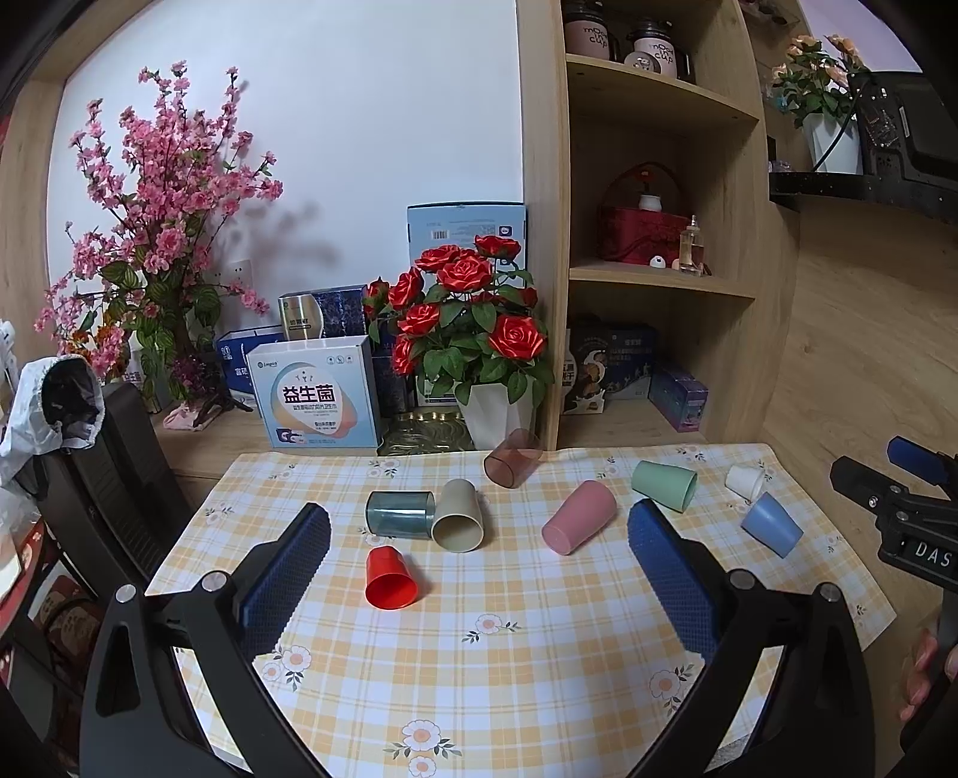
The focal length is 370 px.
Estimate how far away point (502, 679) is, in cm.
31.7
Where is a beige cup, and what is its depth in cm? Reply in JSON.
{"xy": [457, 528], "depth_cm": 52.3}
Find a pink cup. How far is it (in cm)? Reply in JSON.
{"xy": [590, 506], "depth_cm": 49.3}
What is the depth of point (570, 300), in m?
0.928
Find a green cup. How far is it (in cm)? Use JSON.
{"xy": [670, 485], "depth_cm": 53.4}
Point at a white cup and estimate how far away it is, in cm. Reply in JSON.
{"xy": [746, 482], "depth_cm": 53.0}
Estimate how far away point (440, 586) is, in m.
0.442
